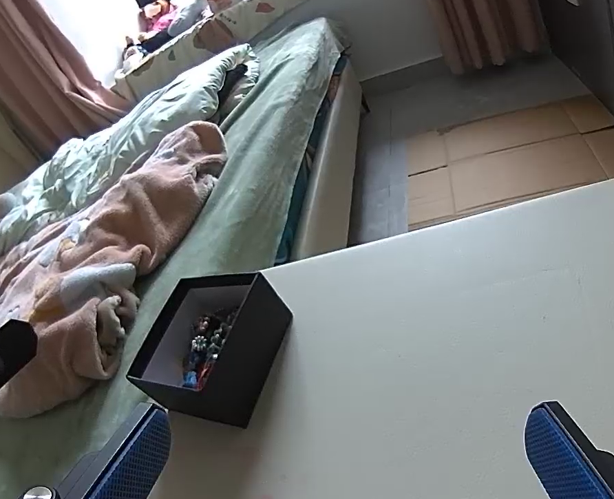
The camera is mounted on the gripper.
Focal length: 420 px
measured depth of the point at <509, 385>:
24 cm
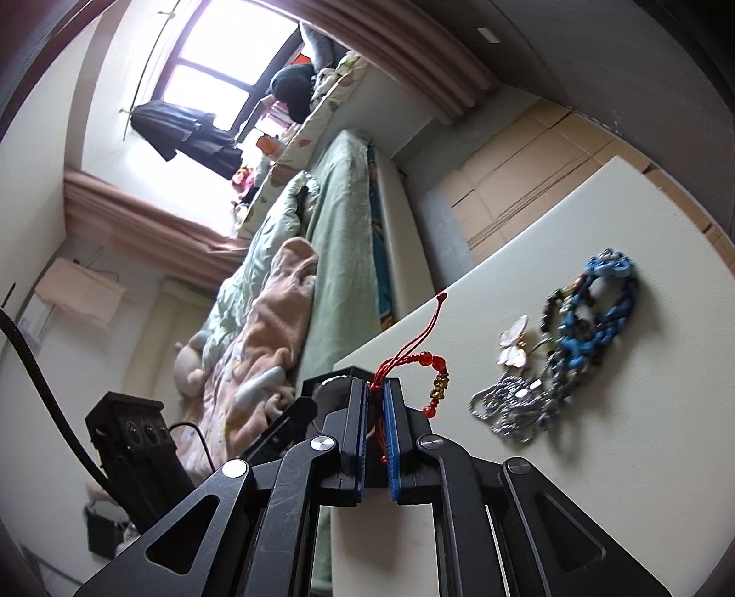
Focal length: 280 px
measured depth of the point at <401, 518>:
21 cm
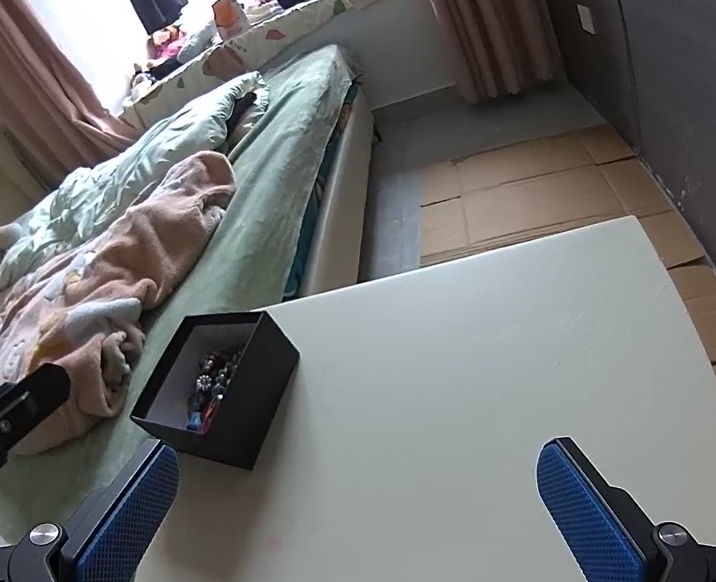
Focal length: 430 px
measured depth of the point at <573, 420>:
23 cm
